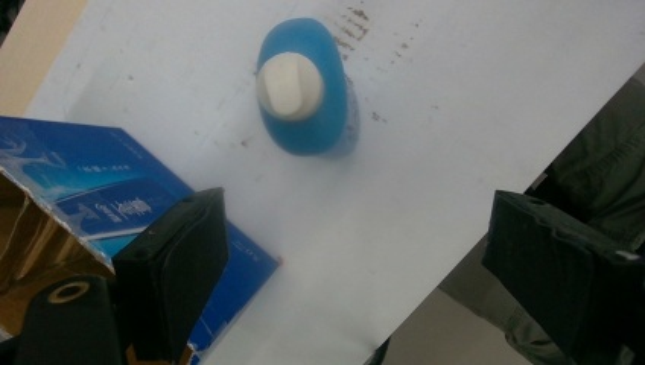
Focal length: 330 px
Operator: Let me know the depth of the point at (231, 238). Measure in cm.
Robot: 34.6 centimeters.
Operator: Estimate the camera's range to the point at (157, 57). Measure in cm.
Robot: 37.1 centimeters.
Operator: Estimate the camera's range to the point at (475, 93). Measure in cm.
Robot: 32.4 centimeters.
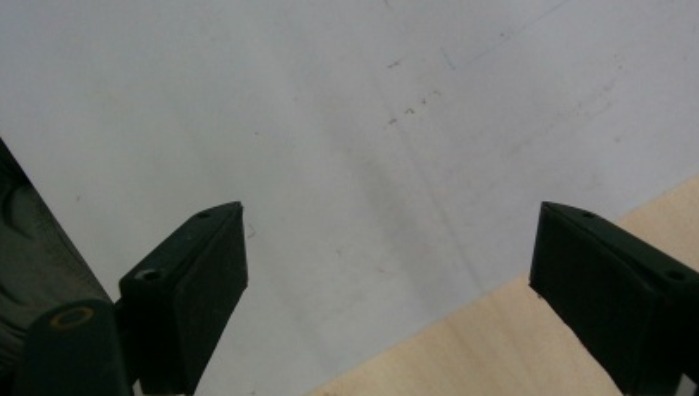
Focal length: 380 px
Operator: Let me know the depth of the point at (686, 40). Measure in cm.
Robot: 20.7 centimeters.
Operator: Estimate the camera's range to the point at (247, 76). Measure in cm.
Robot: 21.7 centimeters.
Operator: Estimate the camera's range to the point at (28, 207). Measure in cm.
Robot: 36.1 centimeters.
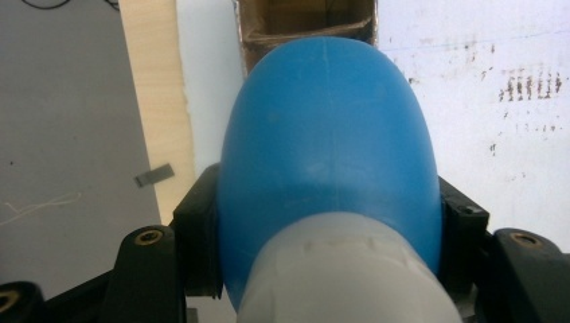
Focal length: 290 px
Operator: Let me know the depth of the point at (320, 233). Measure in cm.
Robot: 6.2 centimeters.
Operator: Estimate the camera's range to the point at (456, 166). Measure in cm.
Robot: 39.9 centimeters.
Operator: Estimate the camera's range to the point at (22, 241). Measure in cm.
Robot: 129.4 centimeters.
